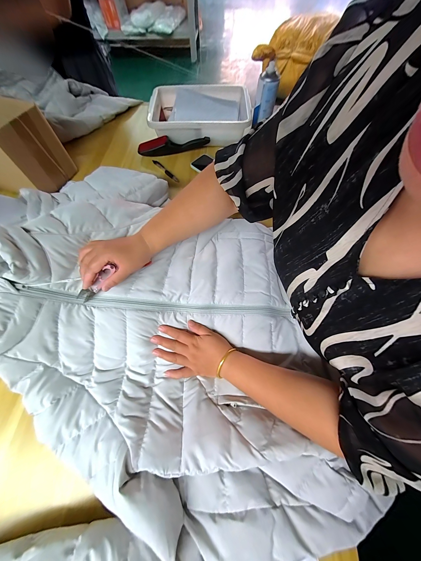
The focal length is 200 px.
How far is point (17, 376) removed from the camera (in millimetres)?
323

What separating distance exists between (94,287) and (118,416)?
221 mm

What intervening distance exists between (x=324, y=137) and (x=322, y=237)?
0.331ft

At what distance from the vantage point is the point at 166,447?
291mm

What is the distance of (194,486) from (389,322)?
0.349 metres

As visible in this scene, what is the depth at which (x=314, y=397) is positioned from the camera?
271 mm

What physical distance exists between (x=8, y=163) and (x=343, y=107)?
718 mm

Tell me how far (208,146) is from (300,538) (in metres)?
0.929

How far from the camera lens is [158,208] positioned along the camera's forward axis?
1.455 ft

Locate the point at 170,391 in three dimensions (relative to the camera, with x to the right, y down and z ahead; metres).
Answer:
(-0.073, 0.199, 0.357)

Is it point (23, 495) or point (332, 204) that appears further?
point (23, 495)

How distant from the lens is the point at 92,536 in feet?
0.861

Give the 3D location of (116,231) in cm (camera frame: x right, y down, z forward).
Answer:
(-18.5, -9.7, 39.1)

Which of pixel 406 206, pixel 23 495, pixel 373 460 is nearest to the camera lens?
pixel 406 206

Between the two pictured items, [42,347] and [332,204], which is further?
[42,347]

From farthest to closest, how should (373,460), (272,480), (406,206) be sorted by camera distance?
(272,480) → (373,460) → (406,206)

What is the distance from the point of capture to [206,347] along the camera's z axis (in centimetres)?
36.6

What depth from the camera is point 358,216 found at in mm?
198

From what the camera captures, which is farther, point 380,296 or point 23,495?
point 23,495

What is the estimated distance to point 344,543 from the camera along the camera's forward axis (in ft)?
0.873

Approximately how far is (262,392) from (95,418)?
0.275m

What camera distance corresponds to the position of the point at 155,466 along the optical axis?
0.272 meters

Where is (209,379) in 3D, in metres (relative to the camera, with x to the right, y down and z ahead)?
(-0.003, 0.189, 0.380)
